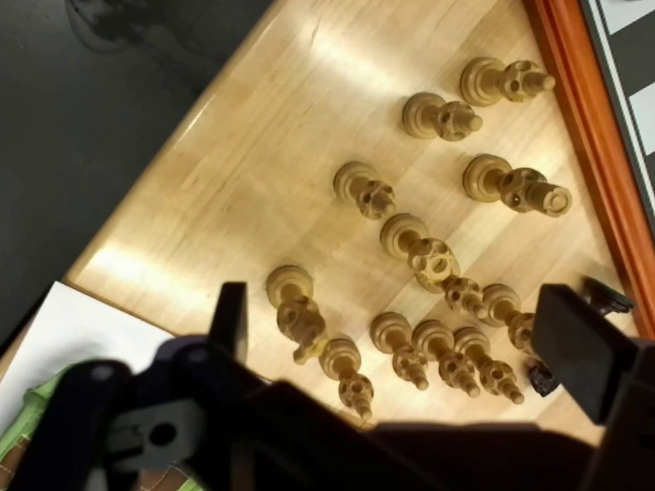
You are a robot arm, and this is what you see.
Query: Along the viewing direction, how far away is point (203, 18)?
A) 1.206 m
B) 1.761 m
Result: A
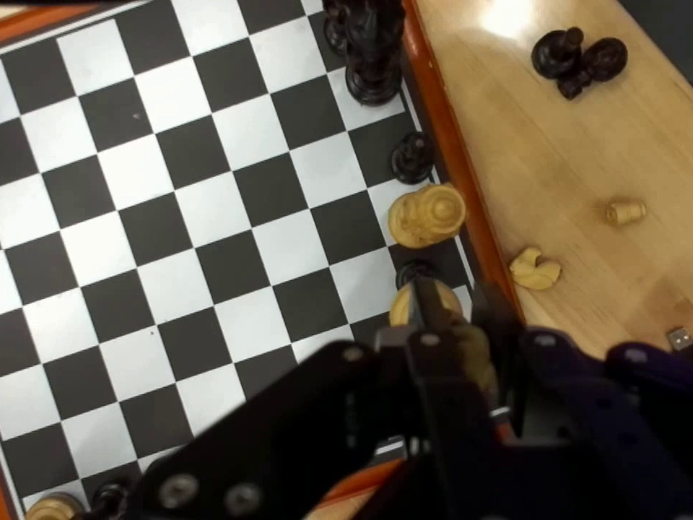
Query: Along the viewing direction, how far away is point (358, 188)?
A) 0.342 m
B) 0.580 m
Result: A
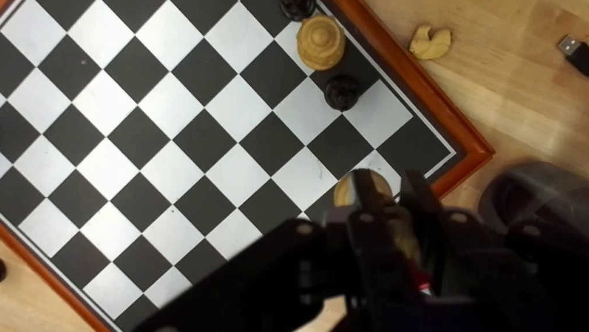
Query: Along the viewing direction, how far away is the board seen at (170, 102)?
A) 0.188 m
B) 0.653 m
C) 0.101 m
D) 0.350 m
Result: D
